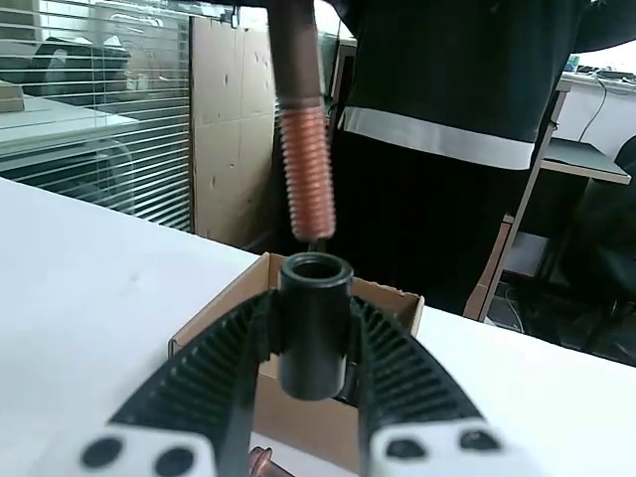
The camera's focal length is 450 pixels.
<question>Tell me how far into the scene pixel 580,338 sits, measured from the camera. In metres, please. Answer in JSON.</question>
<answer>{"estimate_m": 1.664}</answer>
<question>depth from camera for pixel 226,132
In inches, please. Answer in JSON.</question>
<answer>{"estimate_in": 47.9}</answer>
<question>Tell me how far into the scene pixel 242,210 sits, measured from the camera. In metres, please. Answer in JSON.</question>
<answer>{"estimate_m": 1.404}</answer>
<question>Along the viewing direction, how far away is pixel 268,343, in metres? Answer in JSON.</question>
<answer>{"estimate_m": 0.126}</answer>
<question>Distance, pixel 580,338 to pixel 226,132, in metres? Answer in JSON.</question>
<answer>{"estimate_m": 1.450}</answer>
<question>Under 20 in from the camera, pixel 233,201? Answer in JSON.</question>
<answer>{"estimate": false}</answer>
